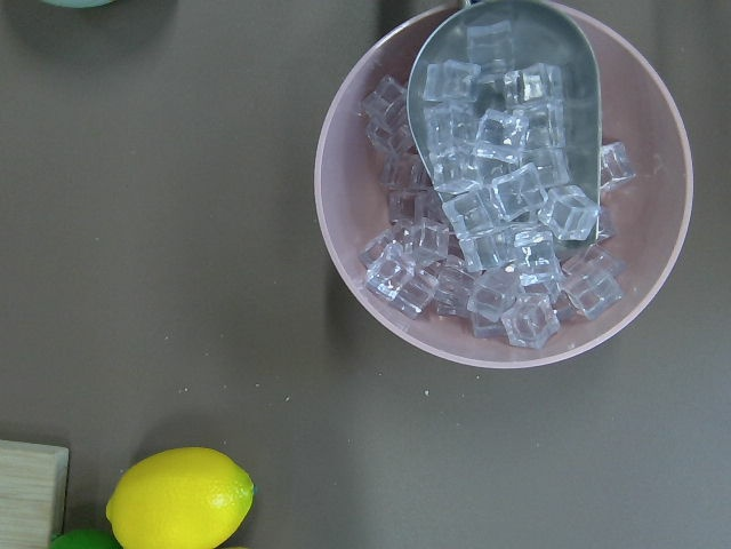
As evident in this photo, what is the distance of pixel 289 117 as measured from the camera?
0.387 m

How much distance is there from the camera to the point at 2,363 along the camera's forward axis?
15.18 inches

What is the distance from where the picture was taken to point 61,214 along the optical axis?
38.9cm

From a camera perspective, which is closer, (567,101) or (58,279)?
(567,101)

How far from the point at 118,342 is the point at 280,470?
0.149 metres

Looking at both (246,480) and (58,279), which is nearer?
(246,480)

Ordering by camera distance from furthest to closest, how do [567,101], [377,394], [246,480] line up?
[377,394] → [246,480] → [567,101]

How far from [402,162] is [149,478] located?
257 mm

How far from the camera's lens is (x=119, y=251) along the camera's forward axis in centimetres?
38.6

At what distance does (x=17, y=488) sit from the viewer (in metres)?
0.365

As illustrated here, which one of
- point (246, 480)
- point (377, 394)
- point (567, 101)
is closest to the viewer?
point (567, 101)

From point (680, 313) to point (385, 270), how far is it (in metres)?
0.220

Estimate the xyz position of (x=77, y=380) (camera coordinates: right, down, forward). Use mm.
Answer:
(-210, 78, 383)

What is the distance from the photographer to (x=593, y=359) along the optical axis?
371 millimetres

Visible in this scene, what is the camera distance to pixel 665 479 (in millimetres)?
366

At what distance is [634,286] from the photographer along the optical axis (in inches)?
11.50

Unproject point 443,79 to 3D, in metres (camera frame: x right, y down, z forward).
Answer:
(0.042, -0.106, 0.291)

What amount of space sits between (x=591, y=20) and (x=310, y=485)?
0.341m

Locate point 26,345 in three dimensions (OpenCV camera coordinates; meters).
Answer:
(-0.249, 0.054, 0.386)

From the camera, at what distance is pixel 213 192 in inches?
15.20

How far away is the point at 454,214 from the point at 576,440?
0.636 feet

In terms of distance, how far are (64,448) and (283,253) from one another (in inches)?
8.28
